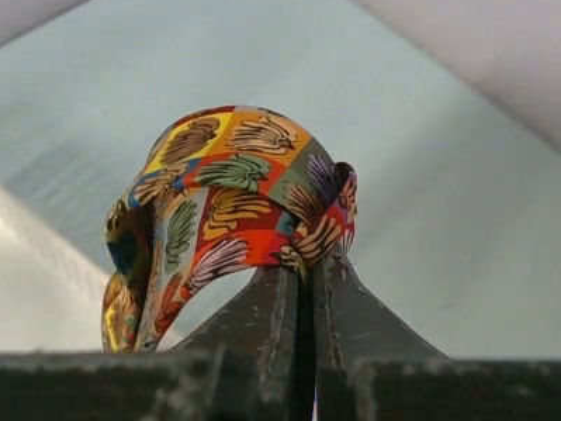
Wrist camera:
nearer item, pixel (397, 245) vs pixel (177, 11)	Pixel (397, 245)
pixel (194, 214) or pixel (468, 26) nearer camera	Pixel (194, 214)
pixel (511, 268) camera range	595 millimetres
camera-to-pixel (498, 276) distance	589 millimetres
